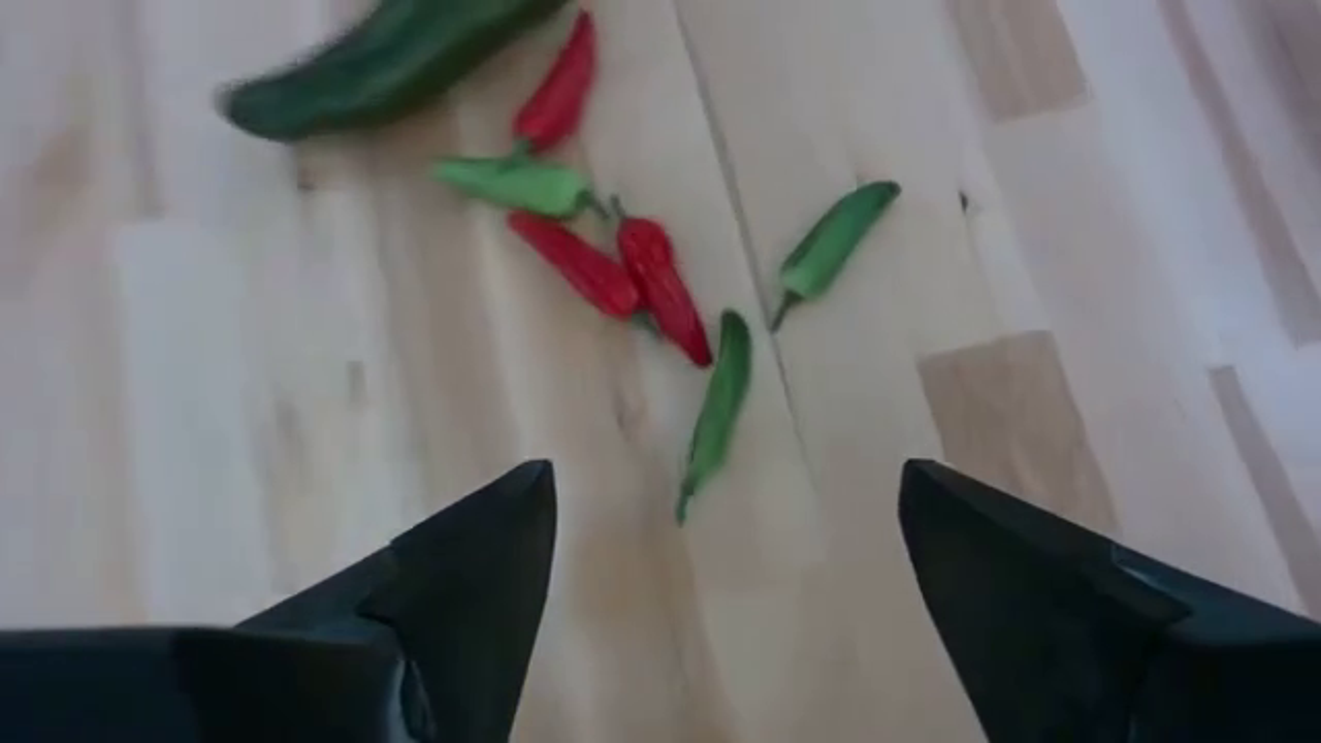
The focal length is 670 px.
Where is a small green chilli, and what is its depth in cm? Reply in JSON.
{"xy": [814, 265], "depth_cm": 21.4}
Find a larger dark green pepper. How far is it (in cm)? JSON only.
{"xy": [420, 42], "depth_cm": 21.9}
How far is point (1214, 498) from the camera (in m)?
0.208
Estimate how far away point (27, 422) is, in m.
0.229
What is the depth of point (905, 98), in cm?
23.7
